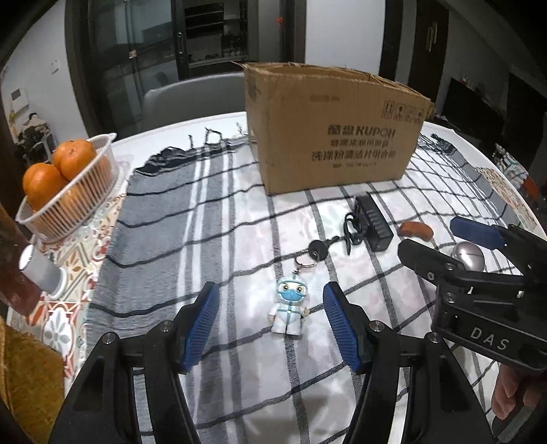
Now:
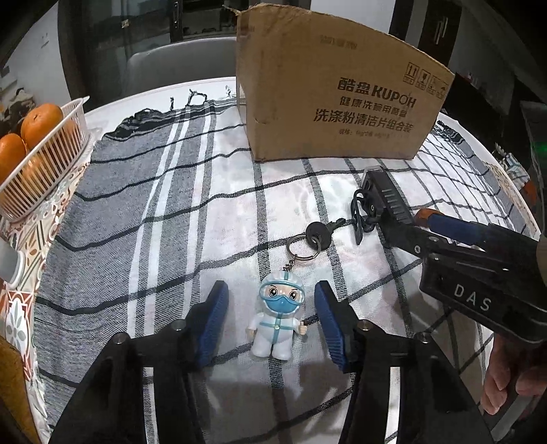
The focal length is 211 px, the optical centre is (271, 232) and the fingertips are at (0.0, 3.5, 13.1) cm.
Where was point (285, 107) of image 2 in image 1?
[288, 153]
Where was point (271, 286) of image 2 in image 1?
[284, 284]
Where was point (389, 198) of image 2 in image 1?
[372, 217]
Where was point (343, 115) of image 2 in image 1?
[334, 153]
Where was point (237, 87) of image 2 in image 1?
[248, 130]
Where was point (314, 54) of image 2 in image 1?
[307, 110]
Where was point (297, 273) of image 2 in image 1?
[303, 276]
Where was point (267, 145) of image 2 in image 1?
[277, 182]
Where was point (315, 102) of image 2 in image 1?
[311, 147]
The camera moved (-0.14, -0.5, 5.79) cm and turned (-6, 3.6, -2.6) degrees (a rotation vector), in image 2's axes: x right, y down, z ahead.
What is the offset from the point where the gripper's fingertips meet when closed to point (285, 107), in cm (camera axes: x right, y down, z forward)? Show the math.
Same point in image 1: (288, 153)
Lens distortion: too large to triangulate
Depth by eye ~ 15.2 cm
Right of the camera ~ 1.2 cm
Down from the camera ~ -10.4 cm
Offset = (right, down, depth) - fingertips = (1.2, -10.4, 15.2) - (0.0, 3.5, 13.1) = (1.2, -13.9, 2.1) cm
Between the fingers? no
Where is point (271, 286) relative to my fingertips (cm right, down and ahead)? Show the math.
Same point in image 1: (284, 284)
Lens distortion: small
With the camera's turn undone = (284, 284) rotated by (6, -3.6, 2.6) degrees = (269, 261)
Parallax in y = 261 - 286 = -25 px
Pixels from centre = 261 - 232 = 29 px
Depth = (focal length * move down - pixels from centre * move ahead) / parallax = (211 * (-0.5) - 29 * 5.79) / (-25) = (-105.5 - 167.91) / (-25) = -273.41 / (-25) = 10.9 cm
Right of the camera = (x - centre x) * depth / focal length = (271 - 271) * 10.9 / 211 = 0.0 cm
Down from the camera = (y - centre y) * depth / focal length = (286 - 232) * 10.9 / 211 = 2.8 cm
Offset = (right, down, depth) - fingertips = (0.0, 2.8, 10.9) - (0.0, 3.5, 13.1) = (0.0, -0.7, -2.2) cm
Between the fingers? maybe
